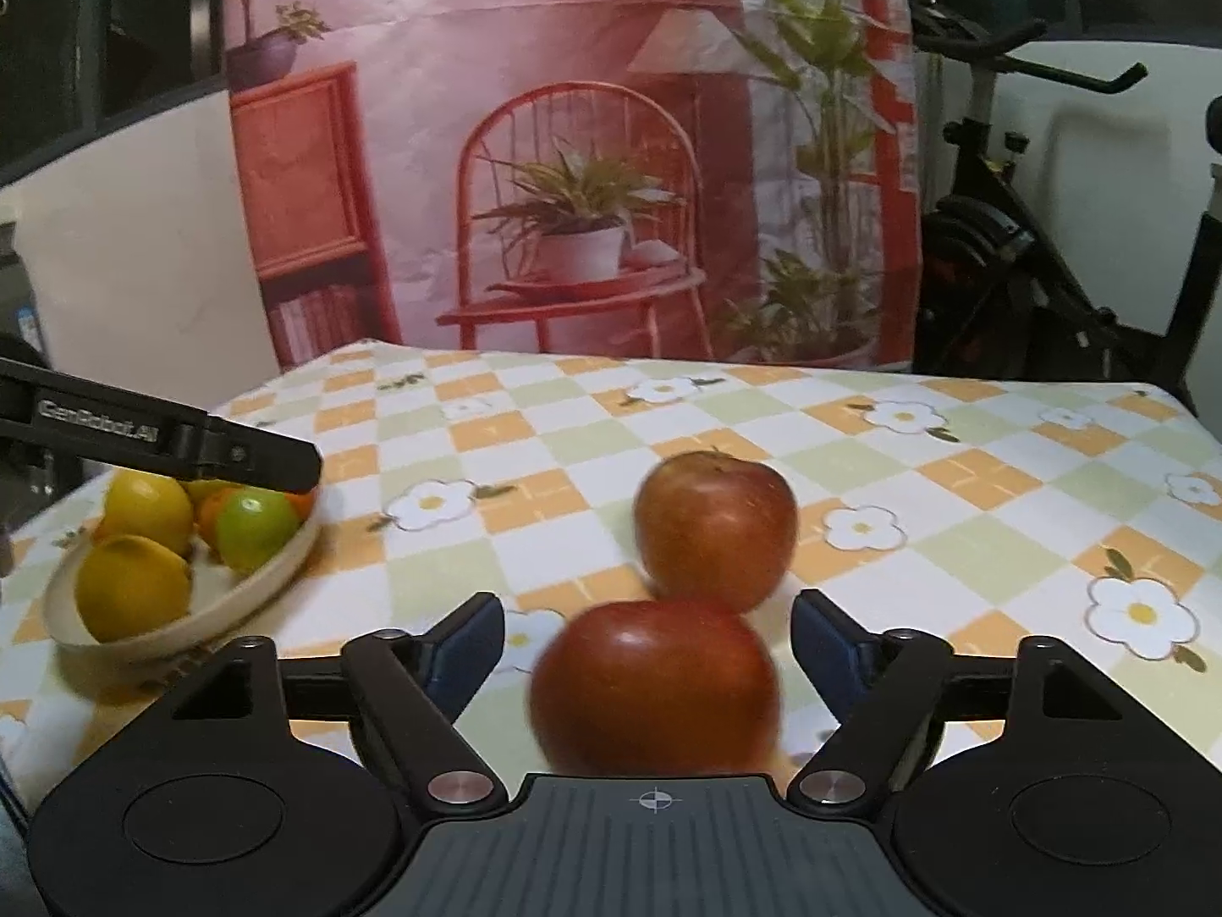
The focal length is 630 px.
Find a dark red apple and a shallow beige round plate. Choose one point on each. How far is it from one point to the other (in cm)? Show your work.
Dark red apple: pixel (717, 521), depth ≈ 21.6 cm
Shallow beige round plate: pixel (222, 601), depth ≈ 22.6 cm
Gap in the image plane ≈ 21.4 cm
Depth gap = 22.6 − 21.6 = 1.0 cm
Total distance = √(gap in the image plane² + depth gap²) = √(21.4² + 1.0²) = 21.4 cm
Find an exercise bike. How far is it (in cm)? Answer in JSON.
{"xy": [1004, 306], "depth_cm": 112.2}
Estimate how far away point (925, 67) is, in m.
1.105
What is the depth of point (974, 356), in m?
1.237
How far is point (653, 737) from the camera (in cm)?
12.5
